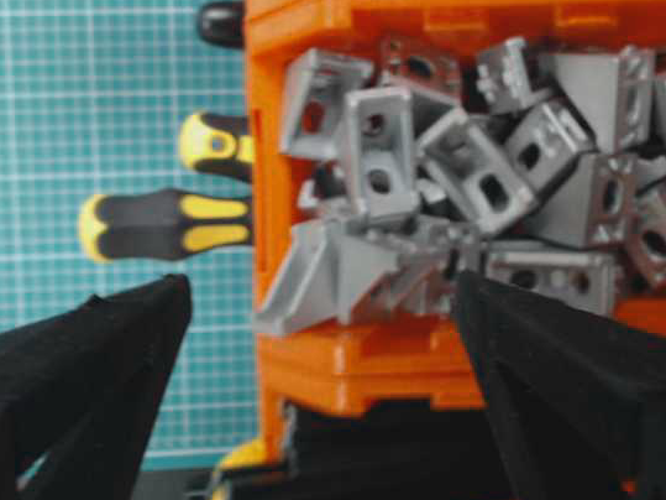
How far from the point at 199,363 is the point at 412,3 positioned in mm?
322

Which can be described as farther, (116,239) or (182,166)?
(182,166)

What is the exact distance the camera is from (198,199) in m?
0.321

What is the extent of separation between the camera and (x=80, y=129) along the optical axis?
1.549 feet

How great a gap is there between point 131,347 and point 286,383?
0.400ft

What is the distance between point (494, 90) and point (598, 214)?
4.8 cm

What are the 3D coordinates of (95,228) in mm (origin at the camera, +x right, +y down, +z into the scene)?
(-91, -8, 304)

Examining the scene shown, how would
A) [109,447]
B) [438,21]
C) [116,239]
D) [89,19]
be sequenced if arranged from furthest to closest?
[89,19], [116,239], [438,21], [109,447]

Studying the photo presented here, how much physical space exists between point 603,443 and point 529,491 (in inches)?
1.20

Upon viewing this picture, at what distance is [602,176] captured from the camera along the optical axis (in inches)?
9.29

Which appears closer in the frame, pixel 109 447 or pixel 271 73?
pixel 109 447

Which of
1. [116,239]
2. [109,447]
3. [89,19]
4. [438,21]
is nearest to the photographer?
[109,447]

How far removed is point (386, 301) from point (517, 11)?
9.0 centimetres

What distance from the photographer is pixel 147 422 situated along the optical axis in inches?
5.20

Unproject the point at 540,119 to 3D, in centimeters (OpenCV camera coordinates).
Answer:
(6.2, -3.9, 24.4)

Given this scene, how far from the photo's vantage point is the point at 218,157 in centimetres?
31.8

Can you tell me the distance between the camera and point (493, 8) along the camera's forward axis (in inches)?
8.78

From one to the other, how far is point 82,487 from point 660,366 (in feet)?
0.268

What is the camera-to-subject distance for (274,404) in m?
0.253

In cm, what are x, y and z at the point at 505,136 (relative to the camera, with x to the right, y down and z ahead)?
(5.5, -3.6, 25.8)

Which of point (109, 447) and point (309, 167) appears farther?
point (309, 167)

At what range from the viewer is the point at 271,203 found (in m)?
0.258

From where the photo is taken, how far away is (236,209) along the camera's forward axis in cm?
32.4
